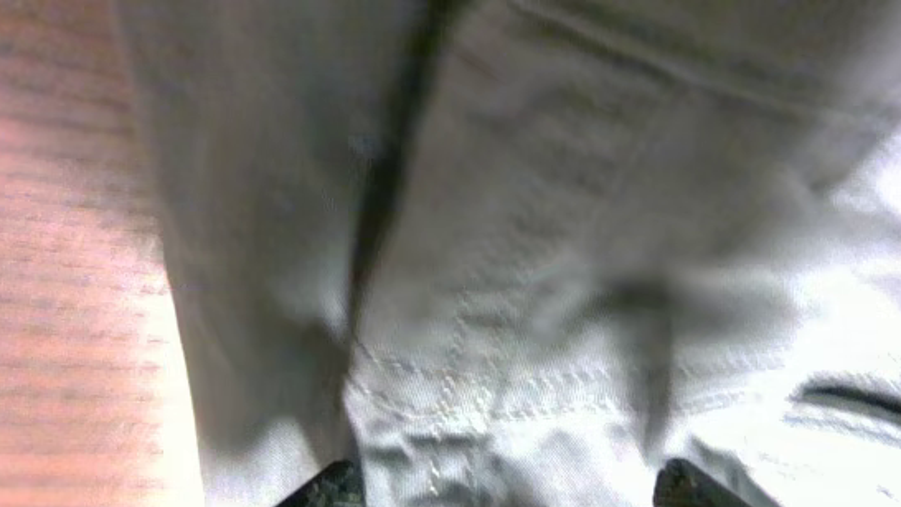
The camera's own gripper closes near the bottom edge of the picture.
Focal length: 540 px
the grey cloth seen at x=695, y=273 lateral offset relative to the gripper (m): right: 0.041
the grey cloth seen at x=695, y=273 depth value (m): 0.115
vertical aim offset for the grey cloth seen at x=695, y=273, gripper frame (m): up: 0.026
